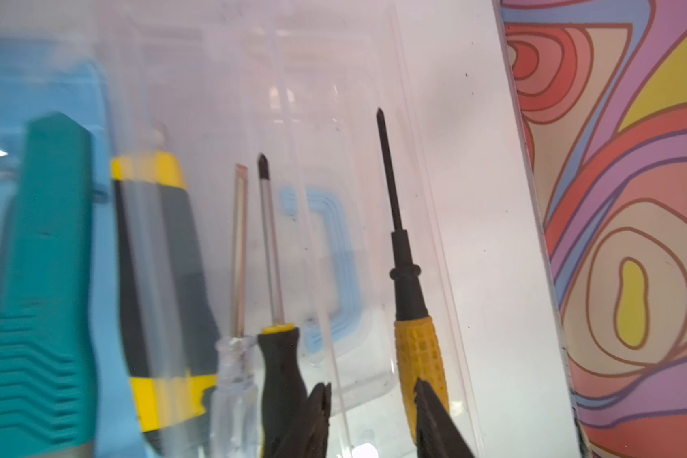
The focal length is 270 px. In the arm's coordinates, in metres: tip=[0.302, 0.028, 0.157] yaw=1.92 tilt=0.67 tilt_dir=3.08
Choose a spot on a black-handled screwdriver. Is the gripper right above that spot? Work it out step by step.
Black-handled screwdriver: at (280, 370)
Going straight down, the gripper lands at: (312, 328)
Error right in the image ≈ -0.028 m
Error up in the image ≈ 0.004 m
Image right, in the arm's axes = (cos(yaw), sin(yaw)) = (cos(1.92), sin(1.92)) = (-0.342, 0.940)
Image up, in the arm's axes = (-sin(yaw), cos(yaw)) = (-0.940, -0.342)
Move = error right · image right + error up · image up = -0.028 · (-0.342, 0.940) + 0.004 · (-0.940, -0.342) = (0.006, -0.028) m
Target = tip + move = (0.302, 0.028) + (0.006, -0.028) = (0.308, 0.000) m
Distance to move = √(0.006² + (-0.028)²) = 0.029 m
Lined up (within 0.02 m)? 0.029 ≥ 0.02, so no
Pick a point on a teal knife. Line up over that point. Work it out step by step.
Teal knife: at (45, 252)
Going straight down, the gripper lands at: (312, 328)
Error right in the image ≈ -0.131 m
Error up in the image ≈ 0.051 m
Image right, in the arm's axes = (cos(yaw), sin(yaw)) = (cos(1.92), sin(1.92)) = (-0.342, 0.940)
Image up, in the arm's axes = (-sin(yaw), cos(yaw)) = (-0.940, -0.342)
Move = error right · image right + error up · image up = -0.131 · (-0.342, 0.940) + 0.051 · (-0.940, -0.342) = (-0.003, -0.141) m
Target = tip + move = (0.302, 0.028) + (-0.003, -0.141) = (0.299, -0.113) m
Distance to move = √((-0.003)² + (-0.141)²) = 0.141 m
Lined up before moving (within 0.02 m)? 0.141 ≥ 0.02, so no
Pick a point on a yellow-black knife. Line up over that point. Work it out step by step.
Yellow-black knife: at (185, 280)
Going straight down, the gripper lands at: (312, 328)
Error right in the image ≈ -0.074 m
Error up in the image ≈ 0.040 m
Image right, in the arm's axes = (cos(yaw), sin(yaw)) = (cos(1.92), sin(1.92)) = (-0.342, 0.940)
Image up, in the arm's axes = (-sin(yaw), cos(yaw)) = (-0.940, -0.342)
Move = error right · image right + error up · image up = -0.074 · (-0.342, 0.940) + 0.040 · (-0.940, -0.342) = (-0.012, -0.083) m
Target = tip + move = (0.302, 0.028) + (-0.012, -0.083) = (0.290, -0.055) m
Distance to move = √((-0.012)² + (-0.083)²) = 0.084 m
Lined up before moving (within 0.02 m)? 0.084 ≥ 0.02, so no
